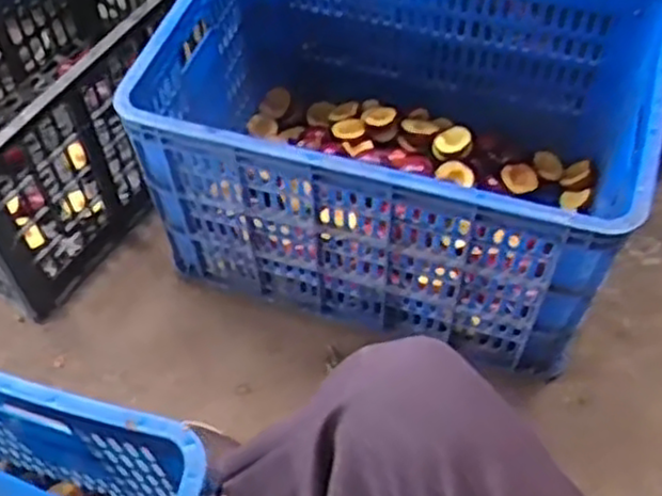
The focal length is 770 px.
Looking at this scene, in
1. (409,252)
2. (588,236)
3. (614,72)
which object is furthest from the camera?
(614,72)

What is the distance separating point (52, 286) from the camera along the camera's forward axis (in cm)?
104.2

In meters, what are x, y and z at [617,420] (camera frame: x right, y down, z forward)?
(0.334, 0.203, 0.915)

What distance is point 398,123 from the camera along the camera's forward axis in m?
1.10

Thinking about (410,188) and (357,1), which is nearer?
(410,188)

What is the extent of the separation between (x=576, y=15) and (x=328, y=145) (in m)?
0.36

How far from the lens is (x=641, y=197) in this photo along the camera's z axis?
2.396 ft

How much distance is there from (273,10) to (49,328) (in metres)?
0.55

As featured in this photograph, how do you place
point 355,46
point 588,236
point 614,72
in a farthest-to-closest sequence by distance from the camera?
point 355,46 > point 614,72 > point 588,236

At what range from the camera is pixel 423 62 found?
107.4cm

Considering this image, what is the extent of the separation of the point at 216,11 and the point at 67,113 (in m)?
0.23

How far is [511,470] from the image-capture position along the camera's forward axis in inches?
17.25

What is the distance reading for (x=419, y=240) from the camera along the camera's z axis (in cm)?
83.5

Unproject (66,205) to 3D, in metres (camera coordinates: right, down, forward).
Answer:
(-0.340, -0.054, 0.981)

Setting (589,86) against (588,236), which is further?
(589,86)

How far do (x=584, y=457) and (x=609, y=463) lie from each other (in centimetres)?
2.7

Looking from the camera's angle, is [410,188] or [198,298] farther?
[198,298]

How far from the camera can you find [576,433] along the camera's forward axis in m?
0.91

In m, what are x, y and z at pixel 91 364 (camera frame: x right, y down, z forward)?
(-0.342, 0.166, 1.080)

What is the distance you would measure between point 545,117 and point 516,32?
13.8cm

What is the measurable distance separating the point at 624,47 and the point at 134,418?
71.9 cm

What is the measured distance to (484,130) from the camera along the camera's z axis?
1135mm

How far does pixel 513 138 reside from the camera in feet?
3.68
